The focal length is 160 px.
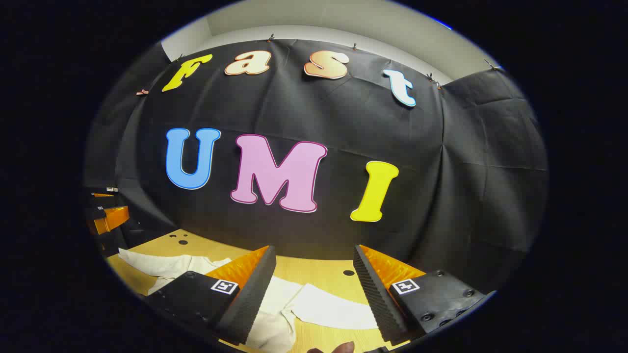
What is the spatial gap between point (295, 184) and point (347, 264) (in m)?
0.531

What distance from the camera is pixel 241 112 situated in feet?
1.791

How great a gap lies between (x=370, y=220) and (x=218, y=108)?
0.898 m

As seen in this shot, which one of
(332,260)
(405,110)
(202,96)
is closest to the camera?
(202,96)

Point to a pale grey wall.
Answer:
[343, 21]

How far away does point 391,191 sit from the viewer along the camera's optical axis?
2.164 ft

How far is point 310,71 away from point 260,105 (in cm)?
29.5

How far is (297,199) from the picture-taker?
2.037 feet

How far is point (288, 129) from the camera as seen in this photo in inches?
22.55

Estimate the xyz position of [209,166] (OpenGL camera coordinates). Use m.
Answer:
(-0.448, 0.064, -0.557)

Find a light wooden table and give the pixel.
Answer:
[314,271]

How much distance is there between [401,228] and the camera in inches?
27.61

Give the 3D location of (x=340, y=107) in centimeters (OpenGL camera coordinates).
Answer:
(10.6, 33.8, -57.8)

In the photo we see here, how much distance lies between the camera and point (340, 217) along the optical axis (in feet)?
2.168

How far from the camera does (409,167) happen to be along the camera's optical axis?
64.9cm

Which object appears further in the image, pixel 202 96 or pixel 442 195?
pixel 442 195

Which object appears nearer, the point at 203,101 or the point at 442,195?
the point at 203,101

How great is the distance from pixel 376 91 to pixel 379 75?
137 mm

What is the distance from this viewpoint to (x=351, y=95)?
0.575 metres
